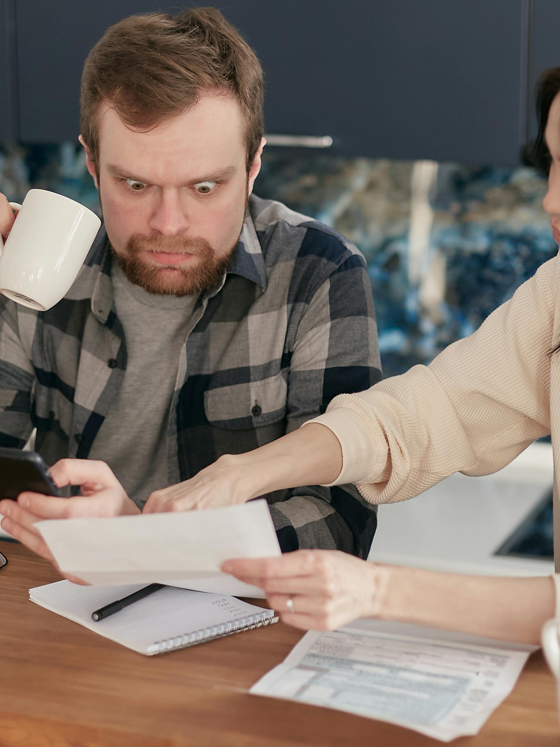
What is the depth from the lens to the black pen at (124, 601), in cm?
119.9
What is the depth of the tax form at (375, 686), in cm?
104.3
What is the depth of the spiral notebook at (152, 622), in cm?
118.7
